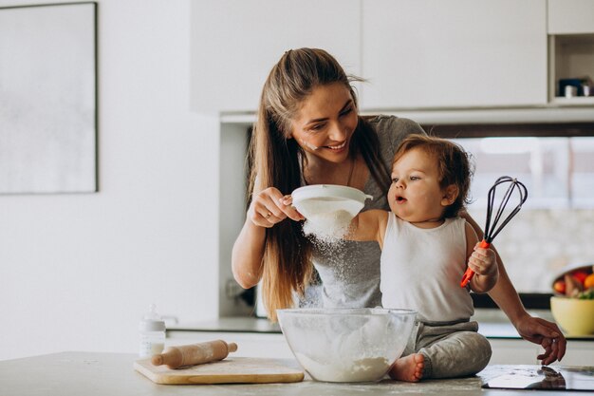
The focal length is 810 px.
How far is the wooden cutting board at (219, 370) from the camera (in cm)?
125.5
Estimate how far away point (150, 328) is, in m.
1.77
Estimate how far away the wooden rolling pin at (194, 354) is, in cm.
135.0
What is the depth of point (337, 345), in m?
1.22
